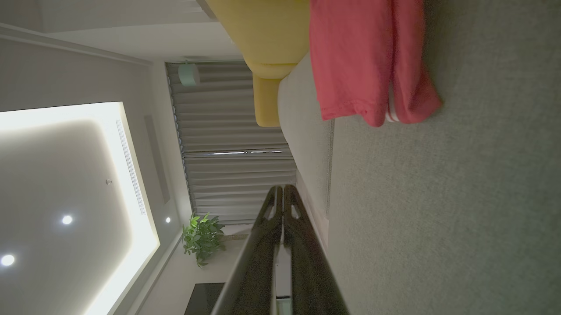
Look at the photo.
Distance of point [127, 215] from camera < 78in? No.
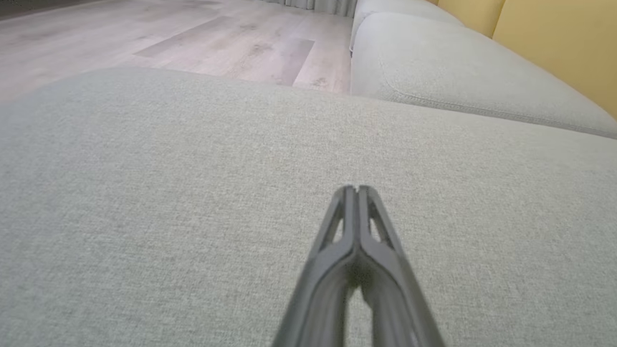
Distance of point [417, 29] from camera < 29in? No.
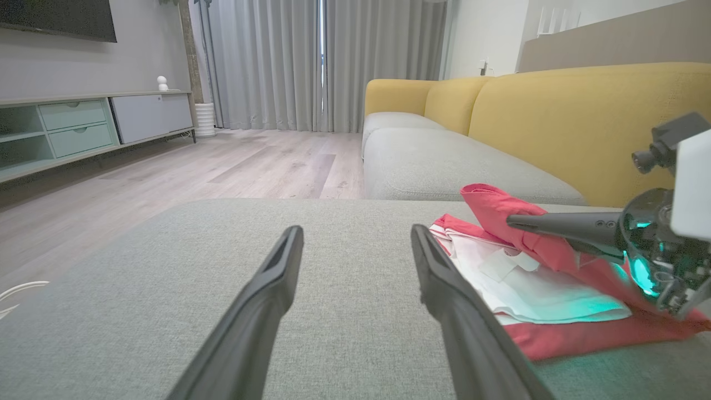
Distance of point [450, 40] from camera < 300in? Yes.
